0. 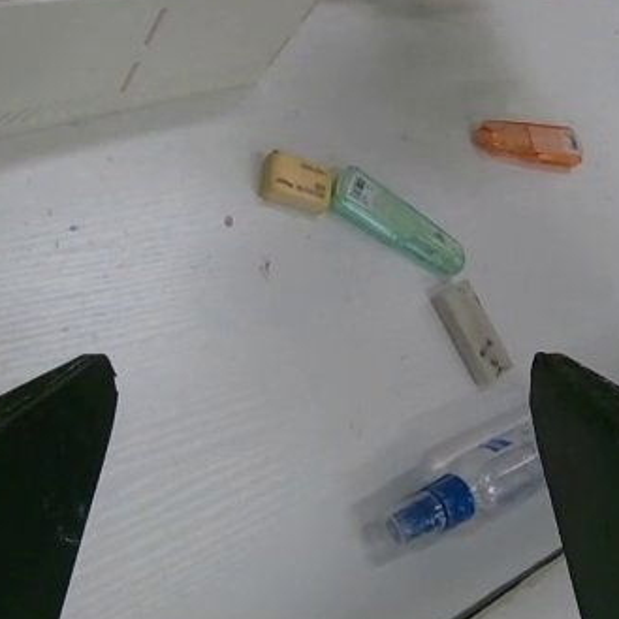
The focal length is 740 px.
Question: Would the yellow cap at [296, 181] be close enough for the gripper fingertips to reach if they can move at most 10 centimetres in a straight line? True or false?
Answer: False.

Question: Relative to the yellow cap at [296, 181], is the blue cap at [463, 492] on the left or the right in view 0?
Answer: Right.

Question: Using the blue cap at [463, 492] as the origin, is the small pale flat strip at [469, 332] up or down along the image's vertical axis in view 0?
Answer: Up.

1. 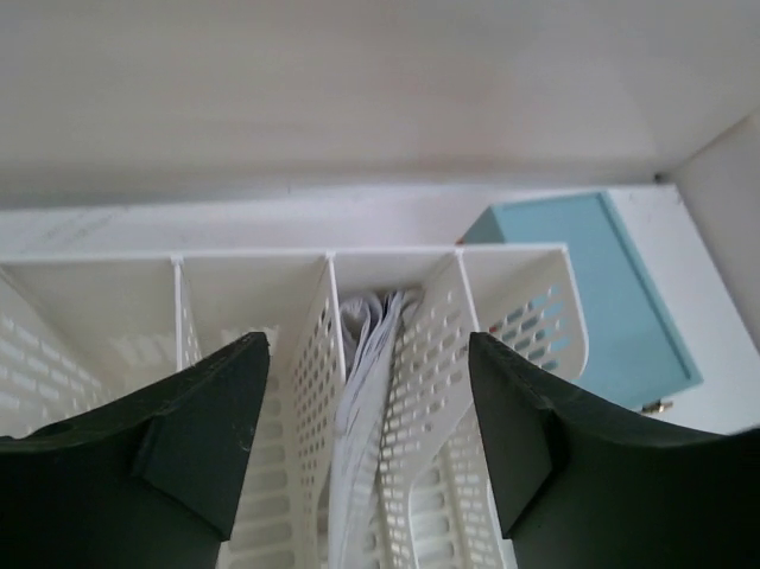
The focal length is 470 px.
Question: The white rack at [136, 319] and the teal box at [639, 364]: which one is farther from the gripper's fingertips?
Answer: The teal box.

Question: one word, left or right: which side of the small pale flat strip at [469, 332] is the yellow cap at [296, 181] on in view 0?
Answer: Left.

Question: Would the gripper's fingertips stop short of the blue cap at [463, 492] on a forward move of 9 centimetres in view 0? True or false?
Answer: False.

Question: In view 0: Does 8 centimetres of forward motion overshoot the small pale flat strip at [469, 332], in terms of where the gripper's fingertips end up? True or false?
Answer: False.

